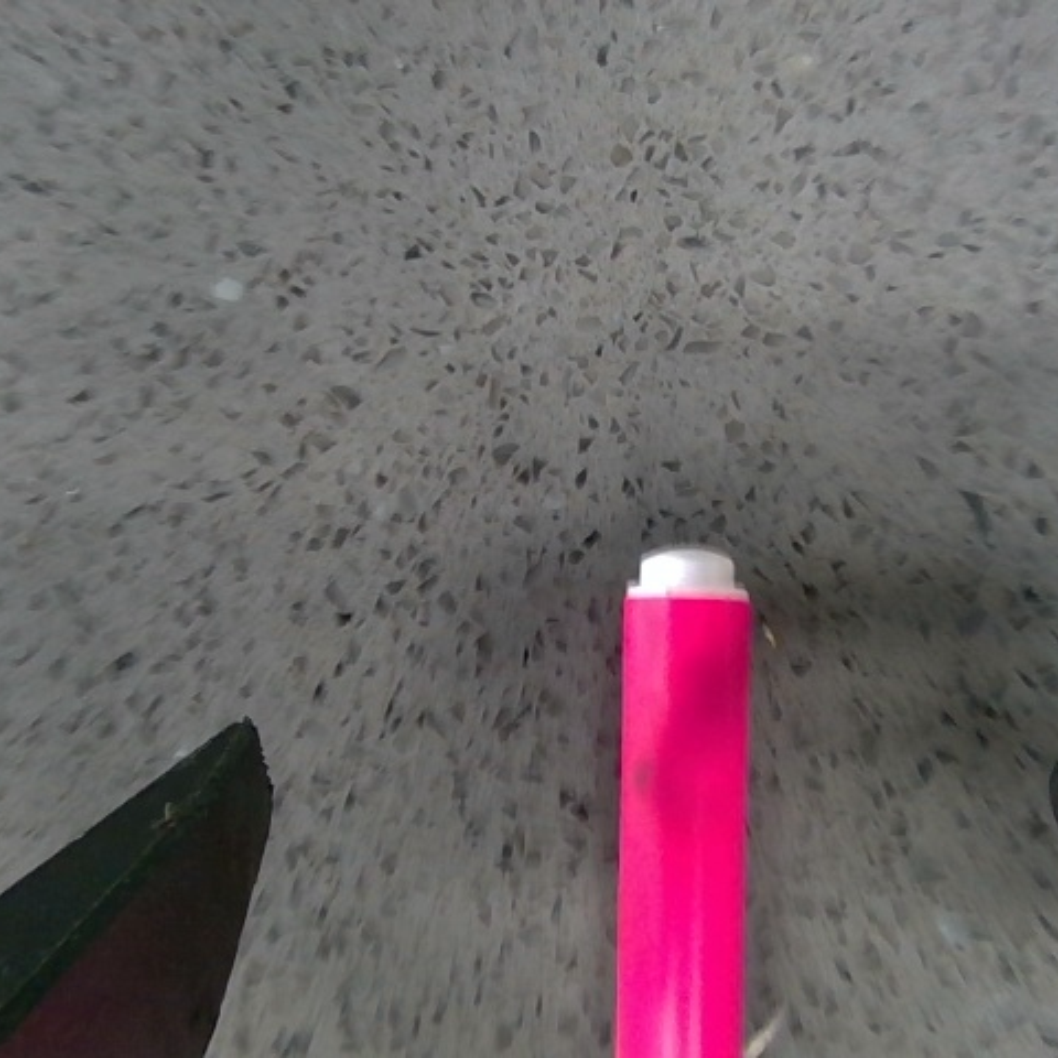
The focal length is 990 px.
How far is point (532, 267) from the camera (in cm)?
13.7
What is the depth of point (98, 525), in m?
0.137
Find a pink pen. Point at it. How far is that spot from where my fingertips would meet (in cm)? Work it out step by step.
Where the fingertips would meet: pixel (652, 774), depth ≈ 10.0 cm
Pink pen: pixel (684, 607), depth ≈ 11.0 cm
Ahead = object depth - fingertip depth = 11.0 - 10.0 = 1.0 cm
Right of the fingertips ≈ 0.4 cm
Down from the fingertips ≈ -1.6 cm
Total distance = √(ahead² + right² + down²) = √(1.0² + 0.4² + (-1.6)²) = 1.9 cm
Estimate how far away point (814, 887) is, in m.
0.126
